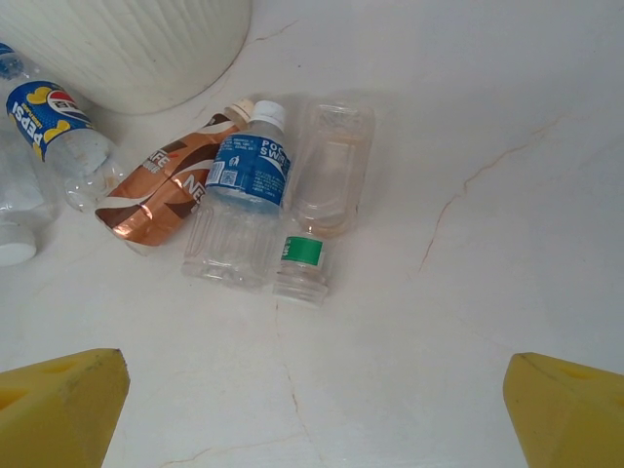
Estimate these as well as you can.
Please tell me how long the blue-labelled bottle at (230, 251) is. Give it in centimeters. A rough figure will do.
16 centimeters
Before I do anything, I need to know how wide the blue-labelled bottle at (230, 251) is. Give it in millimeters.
58 millimeters
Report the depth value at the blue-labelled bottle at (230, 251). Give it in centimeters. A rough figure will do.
33 centimeters
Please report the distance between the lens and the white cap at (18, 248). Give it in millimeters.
349 millimeters
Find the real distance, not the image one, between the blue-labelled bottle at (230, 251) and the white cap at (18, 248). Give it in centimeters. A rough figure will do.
20 centimeters
